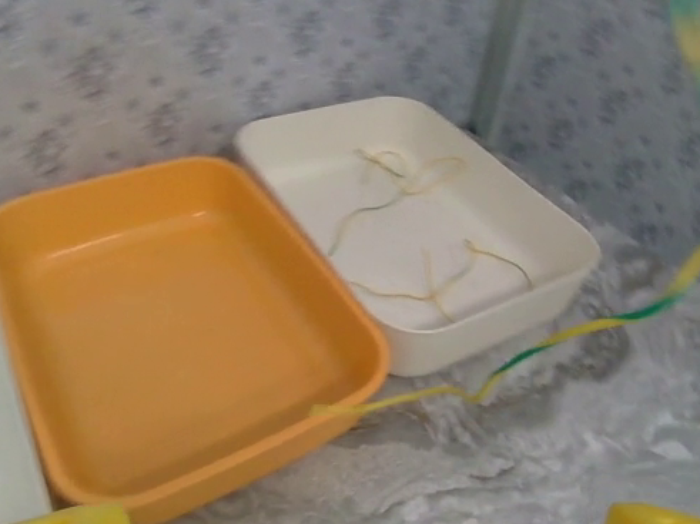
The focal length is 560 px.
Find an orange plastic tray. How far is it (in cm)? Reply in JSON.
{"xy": [181, 328], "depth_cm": 51.2}
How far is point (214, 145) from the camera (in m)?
0.631
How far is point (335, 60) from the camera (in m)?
0.656
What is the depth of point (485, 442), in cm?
46.5
